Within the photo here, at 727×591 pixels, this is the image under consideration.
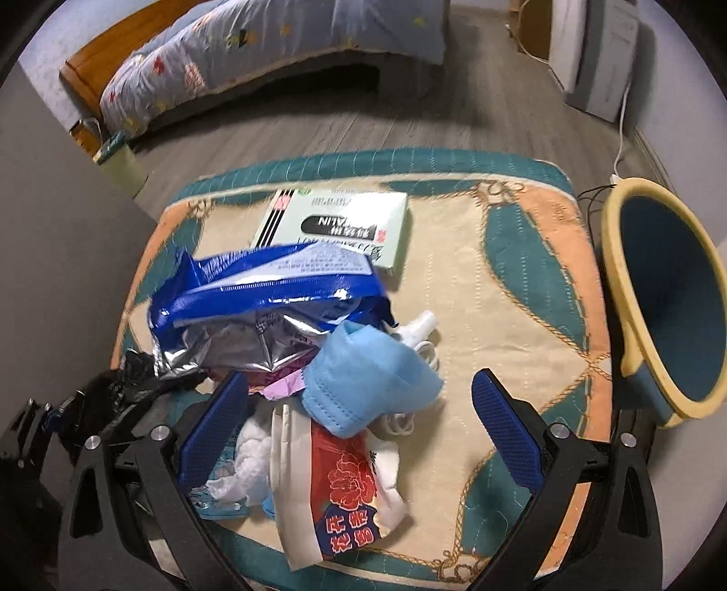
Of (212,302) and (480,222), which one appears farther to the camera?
(480,222)

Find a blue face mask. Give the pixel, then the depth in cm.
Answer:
(363, 382), 11.4 cm

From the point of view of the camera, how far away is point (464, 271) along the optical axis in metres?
0.201

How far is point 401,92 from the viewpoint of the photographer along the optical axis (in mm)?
687

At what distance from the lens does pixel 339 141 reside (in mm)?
663

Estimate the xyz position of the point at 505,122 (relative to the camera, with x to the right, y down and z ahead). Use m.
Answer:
(0.413, -0.500, 0.602)

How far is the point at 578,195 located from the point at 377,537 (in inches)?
28.08

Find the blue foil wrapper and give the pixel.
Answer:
(268, 300)

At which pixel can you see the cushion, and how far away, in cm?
(522, 281), 18.3 cm

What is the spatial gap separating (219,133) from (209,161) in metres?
0.189

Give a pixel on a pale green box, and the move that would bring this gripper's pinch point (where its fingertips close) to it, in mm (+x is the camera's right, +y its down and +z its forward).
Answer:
(341, 227), offset (-16, -93, 89)

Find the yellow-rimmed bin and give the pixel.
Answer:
[668,300]

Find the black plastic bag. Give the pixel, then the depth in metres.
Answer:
(136, 382), 0.134 metres

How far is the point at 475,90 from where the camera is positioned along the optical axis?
693mm

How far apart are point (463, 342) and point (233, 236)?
9.52 inches

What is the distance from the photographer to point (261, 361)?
15.4cm

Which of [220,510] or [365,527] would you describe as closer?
[365,527]

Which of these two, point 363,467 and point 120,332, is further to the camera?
point 120,332

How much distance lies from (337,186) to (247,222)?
4.04 inches

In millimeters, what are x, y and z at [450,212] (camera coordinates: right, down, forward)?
(77, -72, 220)

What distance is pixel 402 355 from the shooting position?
115 millimetres

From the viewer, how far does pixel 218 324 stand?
0.468 ft

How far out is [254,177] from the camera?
283 millimetres
